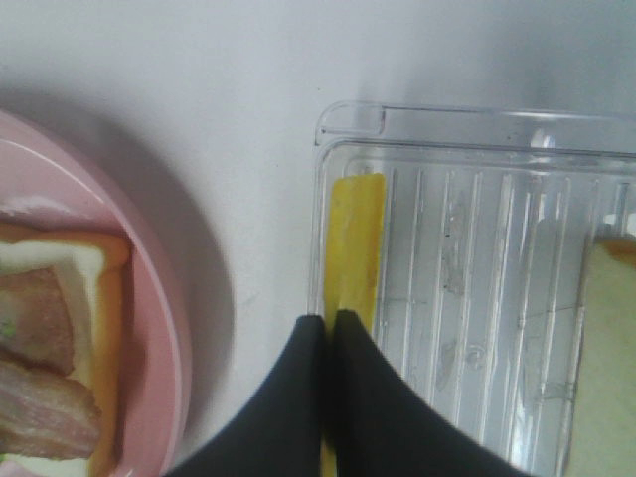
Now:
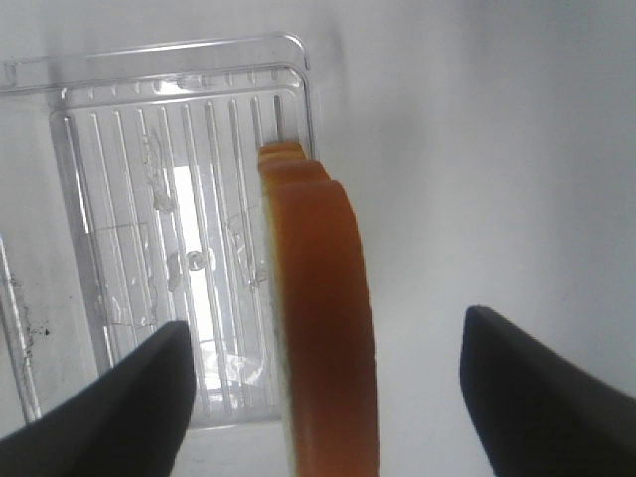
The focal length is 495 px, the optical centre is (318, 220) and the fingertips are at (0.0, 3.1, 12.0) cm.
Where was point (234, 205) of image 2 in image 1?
[538, 302]
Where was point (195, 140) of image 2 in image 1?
[509, 219]
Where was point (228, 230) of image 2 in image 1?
[522, 330]
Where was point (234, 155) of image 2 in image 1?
[553, 244]
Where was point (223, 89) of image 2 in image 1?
[559, 166]
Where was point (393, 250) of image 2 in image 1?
out of view
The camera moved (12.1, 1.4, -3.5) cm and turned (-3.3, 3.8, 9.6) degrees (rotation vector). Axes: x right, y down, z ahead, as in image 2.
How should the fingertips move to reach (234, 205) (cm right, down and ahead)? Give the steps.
Match in image 1: (538, 302)
Lens distortion: small
With the camera's turn undone = (538, 302) rotated by (3.3, -3.8, -9.6) degrees = (507, 237)
Parallax in x = 507 − 234 = 273 px
Pixels from centre = 507 − 318 = 189 px
Depth = (focal length × move right − pixels from centre × move ahead) / parallax = (495 × 12.1 − 189 × (-3.5)) / 273 = (5989.5 − (-661.5)) / 273 = 6651 / 273 = 24.4 cm
Right of the camera = (x − centre x) × depth / focal length = (234 − 318) × 24.4 / 495 = -4.1 cm
Down from the camera = (y − centre y) × depth / focal length = (205 − 220) × 24.4 / 495 = -0.7 cm
From the fingertips = (right, down, depth) − fingertips = (-4.1, -0.7, 24.4) − (0.0, 3.1, 12.0) = (-4.1, -3.8, 12.4) cm
Is that point where the fingertips would close? no
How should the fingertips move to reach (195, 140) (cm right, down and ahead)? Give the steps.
Match in image 1: (509, 219)
Lens distortion: small
With the camera's turn undone = (509, 219) rotated by (3.3, -3.8, -9.6) degrees = (468, 162)
Parallax in x = 468 − 195 = 273 px
Pixels from centre = 468 − 318 = 150 px
Depth = (focal length × move right − pixels from centre × move ahead) / parallax = (495 × 12.1 − 150 × (-3.5)) / 273 = (5989.5 − (-525)) / 273 = 6514.5 / 273 = 23.9 cm
Right of the camera = (x − centre x) × depth / focal length = (195 − 318) × 23.9 / 495 = -5.9 cm
Down from the camera = (y − centre y) × depth / focal length = (140 − 220) × 23.9 / 495 = -3.9 cm
From the fingertips = (right, down, depth) − fingertips = (-5.9, -3.9, 23.9) − (0.0, 3.1, 12.0) = (-5.9, -7.0, 11.9) cm
Is that point where the fingertips would close? no
